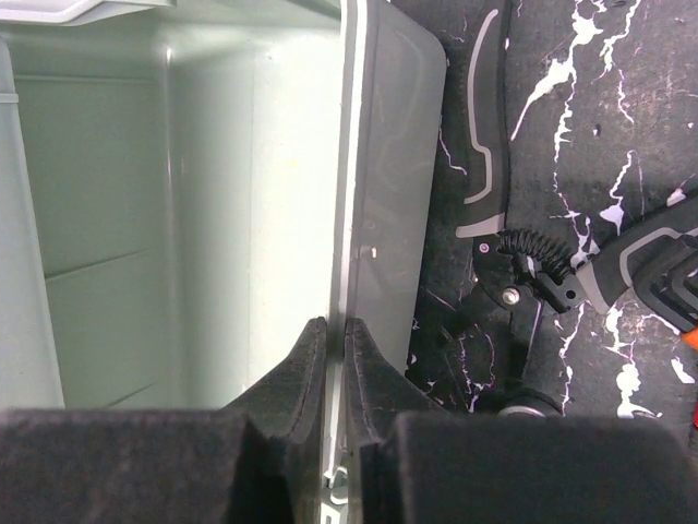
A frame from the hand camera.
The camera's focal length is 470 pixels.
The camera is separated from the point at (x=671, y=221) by 17.0 cm.
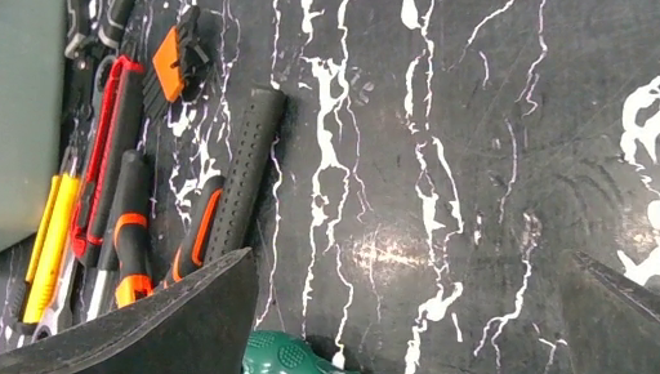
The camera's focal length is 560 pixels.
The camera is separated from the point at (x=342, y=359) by 25.3 cm.
